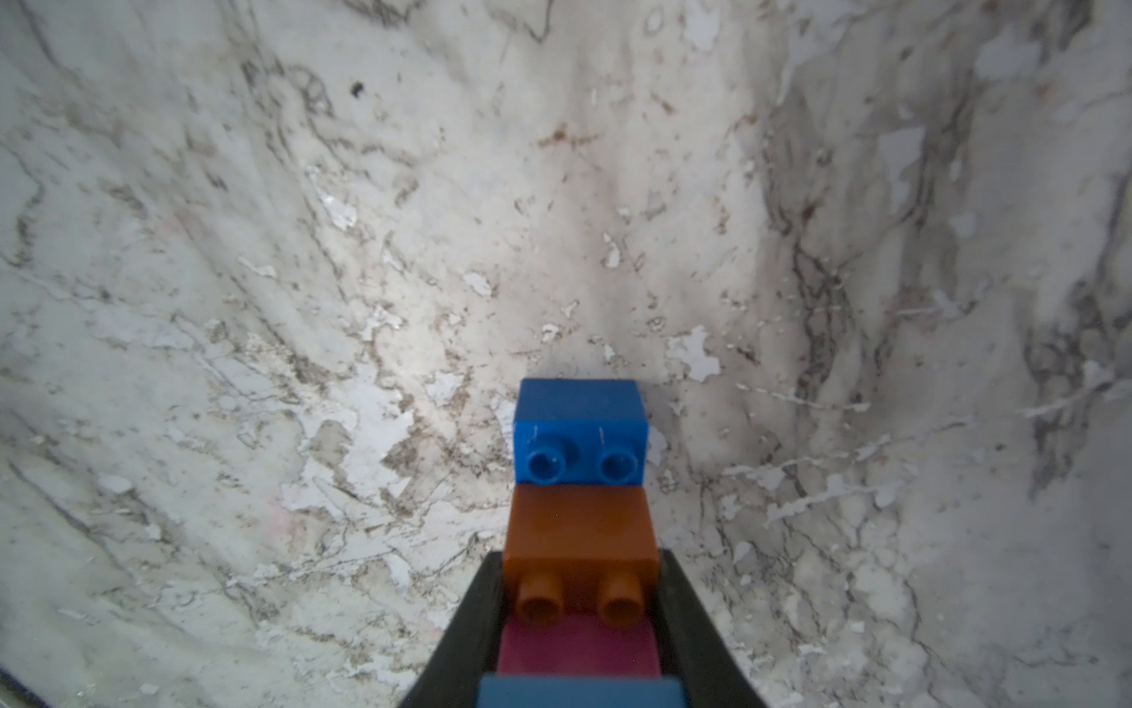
Input: Depth to the pink brick located at [575, 647], please.
a. 0.7 inches
b. 1.4 inches
c. 2.9 inches
Output: c
Input: Ignore everything else; how wide is the orange brick located at [579, 551]?
Output: 1.2 inches
Input: How far into the scene is the orange brick located at [579, 551], counting from the camera?
a. 1.8 inches
b. 1.1 inches
c. 3.0 inches
d. 0.7 inches
Output: c
